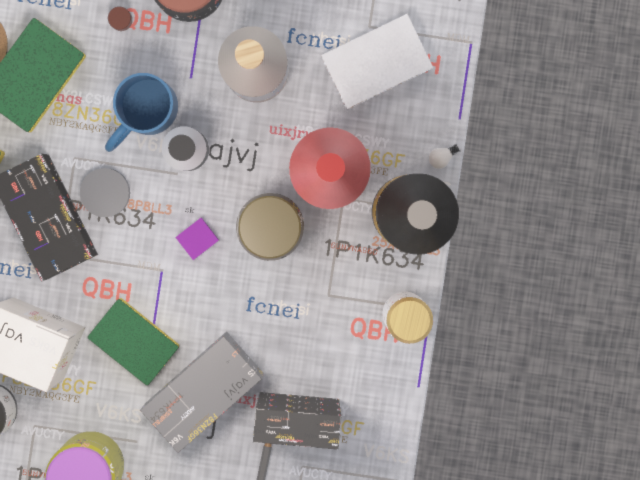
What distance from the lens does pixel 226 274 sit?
8.048 feet

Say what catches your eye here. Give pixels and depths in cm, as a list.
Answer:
- bottle [415, 213]: 214.1 cm

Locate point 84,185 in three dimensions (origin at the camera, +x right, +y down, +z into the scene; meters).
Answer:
(-0.278, -0.064, 2.430)

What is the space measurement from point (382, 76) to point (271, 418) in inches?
17.29

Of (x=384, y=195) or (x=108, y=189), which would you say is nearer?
(x=384, y=195)

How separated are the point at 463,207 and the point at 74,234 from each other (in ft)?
3.34

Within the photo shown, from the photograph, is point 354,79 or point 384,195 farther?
point 354,79

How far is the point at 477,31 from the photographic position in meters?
2.45

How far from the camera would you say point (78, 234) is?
93.76 inches

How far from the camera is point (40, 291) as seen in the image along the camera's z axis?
2.45m

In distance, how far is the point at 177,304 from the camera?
2.45m

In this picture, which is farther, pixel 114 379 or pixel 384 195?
pixel 114 379

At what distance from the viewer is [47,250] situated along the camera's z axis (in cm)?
238.2

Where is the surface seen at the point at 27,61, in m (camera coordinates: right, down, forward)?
(-0.344, -0.210, 2.417)

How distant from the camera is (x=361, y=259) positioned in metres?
2.45

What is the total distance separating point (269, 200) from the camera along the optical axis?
7.678 ft

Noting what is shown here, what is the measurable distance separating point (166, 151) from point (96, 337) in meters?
0.25

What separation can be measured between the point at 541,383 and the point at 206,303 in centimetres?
96.0
